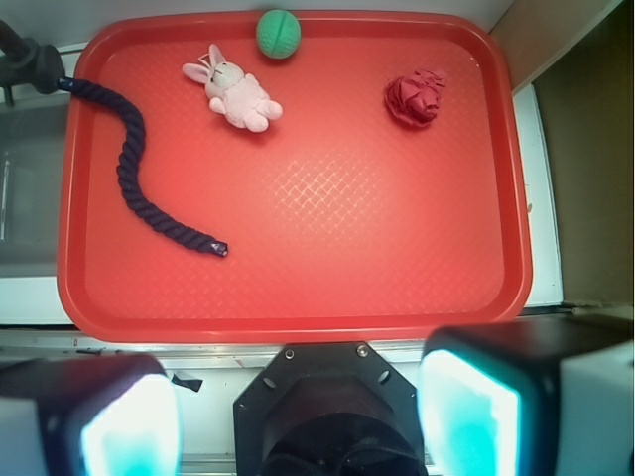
### Taking depth into account, what's the distance between pixel 79,54 and the bunny at 239,94? No need to be exact. Use a full sentence.
A string stretched from pixel 79,54 to the bunny at 239,94 would measure 0.18 m.

### Range to the tray at 299,298? No need to be exact. Use a full sentence.
From where the picture was taken, the tray at 299,298 is about 0.28 m away.

### So is the bunny at 239,94 further from the camera than 0.11 m, would you say? Reply YES or NO.
YES

### What's the depth of pixel 528,236 in this frame? No need to be exact. Use a full sentence.
The camera sees pixel 528,236 at a depth of 0.28 m.

